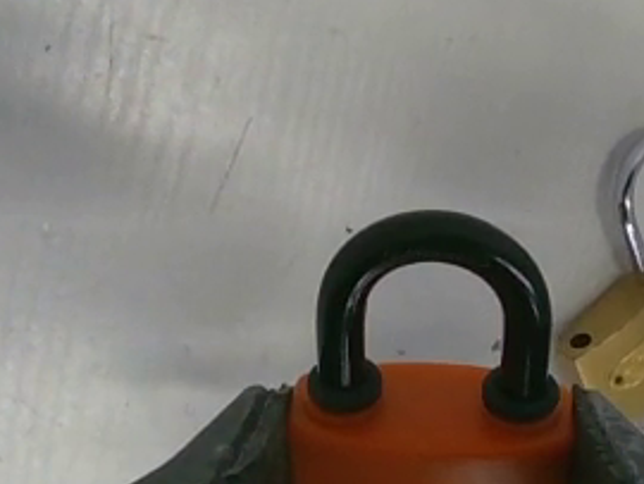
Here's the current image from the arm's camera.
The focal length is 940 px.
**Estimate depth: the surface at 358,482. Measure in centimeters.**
12.5

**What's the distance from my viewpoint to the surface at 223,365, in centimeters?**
24.1

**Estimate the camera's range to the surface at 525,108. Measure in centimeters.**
26.3

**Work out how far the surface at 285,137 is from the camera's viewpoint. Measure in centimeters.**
23.1

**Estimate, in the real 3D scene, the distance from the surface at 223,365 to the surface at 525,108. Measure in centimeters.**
11.0

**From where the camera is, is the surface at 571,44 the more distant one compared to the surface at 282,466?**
yes

